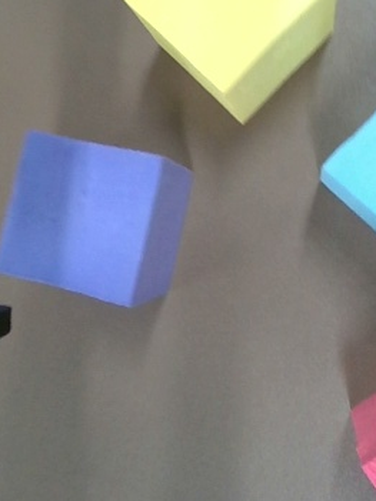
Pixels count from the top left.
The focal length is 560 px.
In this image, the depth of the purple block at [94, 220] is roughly 21.8 centimetres.
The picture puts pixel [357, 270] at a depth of 25.4 centimetres.
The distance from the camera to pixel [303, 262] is 25.9 centimetres.
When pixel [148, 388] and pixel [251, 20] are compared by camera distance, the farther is pixel [148, 388].
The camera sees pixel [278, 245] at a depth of 26.1 centimetres.
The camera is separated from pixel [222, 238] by 26.7 centimetres.
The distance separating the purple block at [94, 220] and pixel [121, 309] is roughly 7.3 centimetres.
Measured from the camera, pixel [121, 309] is 27.9 centimetres away.
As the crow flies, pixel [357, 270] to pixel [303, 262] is 2.4 centimetres.
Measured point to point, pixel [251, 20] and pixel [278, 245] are 10.5 centimetres apart.
